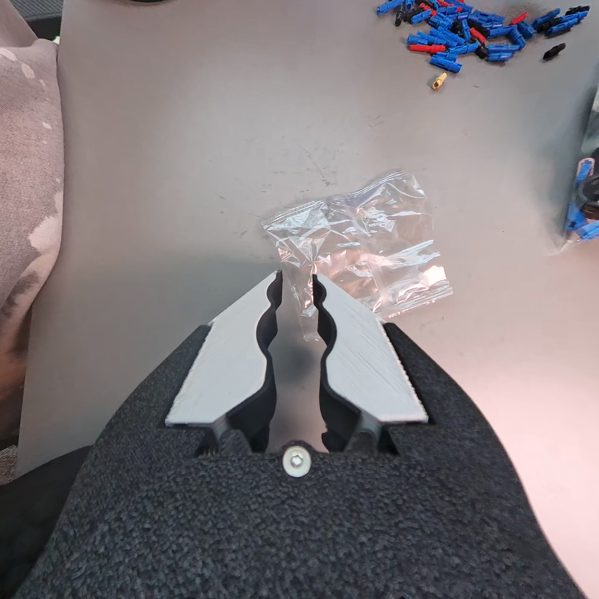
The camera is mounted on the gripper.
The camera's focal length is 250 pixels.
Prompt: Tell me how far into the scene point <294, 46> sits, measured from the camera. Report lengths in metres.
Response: 0.198 metres

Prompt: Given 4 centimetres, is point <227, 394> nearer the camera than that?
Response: no

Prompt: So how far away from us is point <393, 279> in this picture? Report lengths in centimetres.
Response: 16.8 centimetres

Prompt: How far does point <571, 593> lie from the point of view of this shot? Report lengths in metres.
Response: 0.040 metres

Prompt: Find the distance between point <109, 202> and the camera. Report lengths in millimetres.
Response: 172 millimetres

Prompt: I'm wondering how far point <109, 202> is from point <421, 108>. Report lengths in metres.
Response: 0.237 metres

